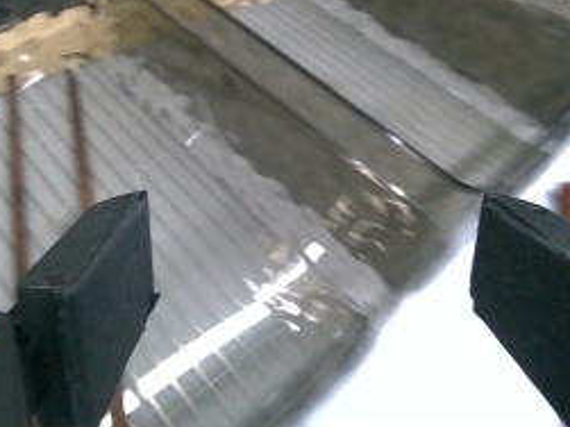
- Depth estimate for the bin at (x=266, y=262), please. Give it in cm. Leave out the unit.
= 23.3
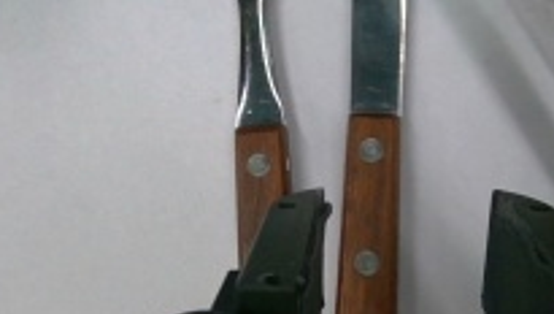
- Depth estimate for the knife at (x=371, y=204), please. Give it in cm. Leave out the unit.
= 13.7
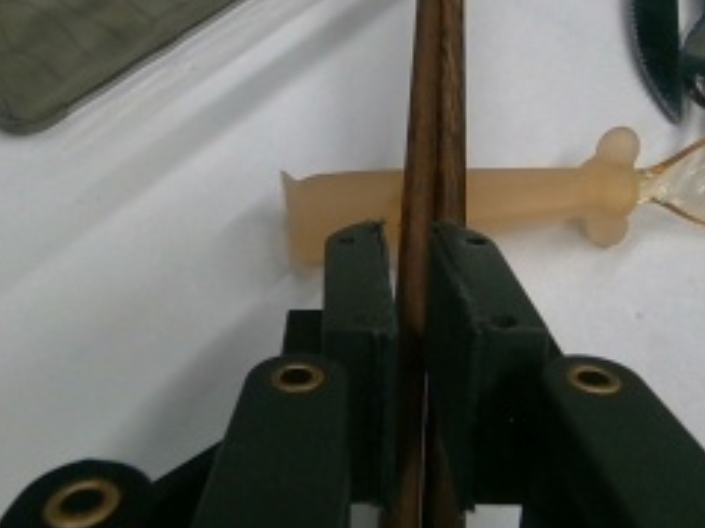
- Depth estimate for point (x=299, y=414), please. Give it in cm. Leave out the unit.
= 6.4
